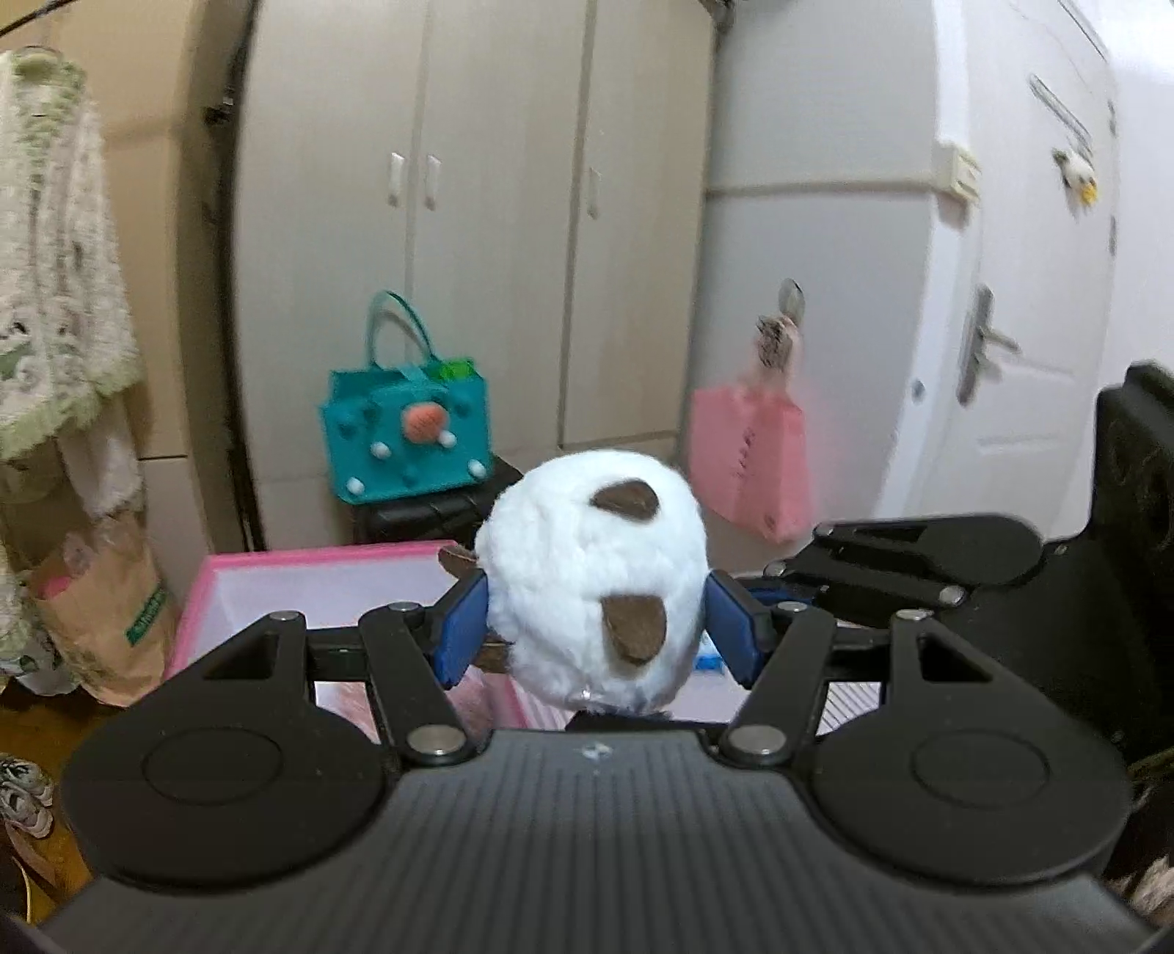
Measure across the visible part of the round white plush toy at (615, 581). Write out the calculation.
Real span ≈ 6.0 cm
Edges: (486, 574), (704, 587)
Apparent span = √((704 − 486)² + (587 − 574)²) = 218 px
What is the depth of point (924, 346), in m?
0.783
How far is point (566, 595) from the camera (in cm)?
13.5
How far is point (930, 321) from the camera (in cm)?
76.9
